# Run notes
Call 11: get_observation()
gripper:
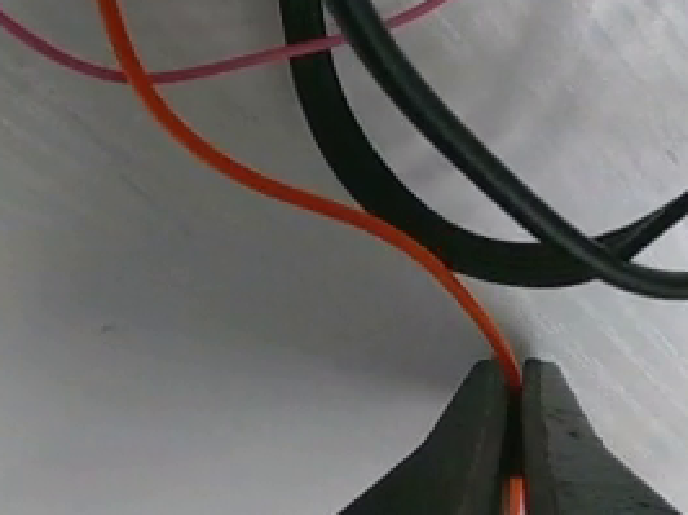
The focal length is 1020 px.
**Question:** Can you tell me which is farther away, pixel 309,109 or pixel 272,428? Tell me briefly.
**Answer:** Pixel 272,428, it's more distant.

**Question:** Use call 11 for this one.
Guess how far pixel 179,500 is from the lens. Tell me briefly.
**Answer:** Somewhere near 16.0 cm.

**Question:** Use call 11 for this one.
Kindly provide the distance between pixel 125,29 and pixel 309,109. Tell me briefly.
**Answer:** Best guess: 2.2 cm.

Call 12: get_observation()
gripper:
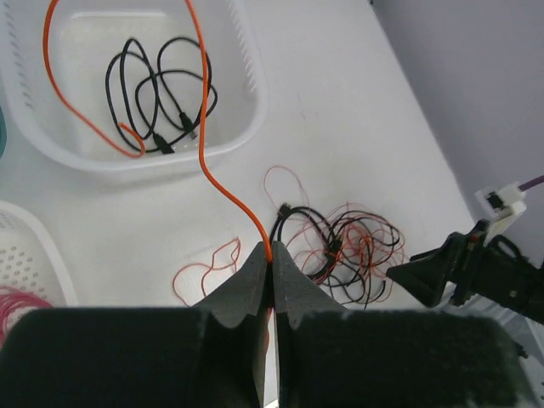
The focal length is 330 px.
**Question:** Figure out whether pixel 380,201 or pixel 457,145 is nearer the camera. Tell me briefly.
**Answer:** Pixel 380,201, by the look of it.

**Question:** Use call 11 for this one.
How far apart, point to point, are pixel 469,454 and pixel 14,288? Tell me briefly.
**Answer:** Somewhere around 6.6 cm.

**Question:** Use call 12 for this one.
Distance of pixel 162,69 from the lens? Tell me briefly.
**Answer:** Depth: 54.9 cm.

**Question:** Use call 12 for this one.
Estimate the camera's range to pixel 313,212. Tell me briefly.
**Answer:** The camera is 58.9 cm from pixel 313,212.

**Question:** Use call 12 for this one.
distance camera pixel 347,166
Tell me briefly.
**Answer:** 63.9 cm from the camera.

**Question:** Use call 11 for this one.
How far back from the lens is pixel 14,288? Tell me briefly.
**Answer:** It's roughly 13.8 cm from the lens.

